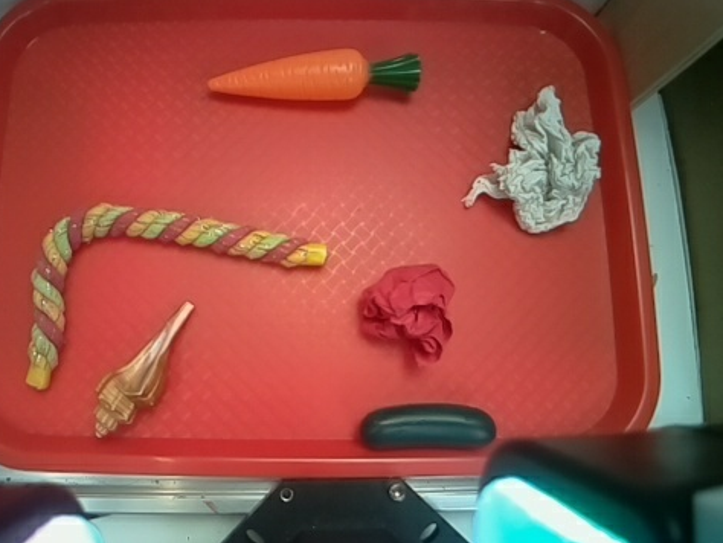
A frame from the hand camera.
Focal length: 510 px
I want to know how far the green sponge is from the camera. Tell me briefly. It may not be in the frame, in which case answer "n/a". n/a
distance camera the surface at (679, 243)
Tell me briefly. Roughly 13.6 inches from the viewpoint.
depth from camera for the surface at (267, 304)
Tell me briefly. Roughly 11.2 inches.
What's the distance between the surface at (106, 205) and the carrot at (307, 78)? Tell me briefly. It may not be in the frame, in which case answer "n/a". approx 5.5 inches
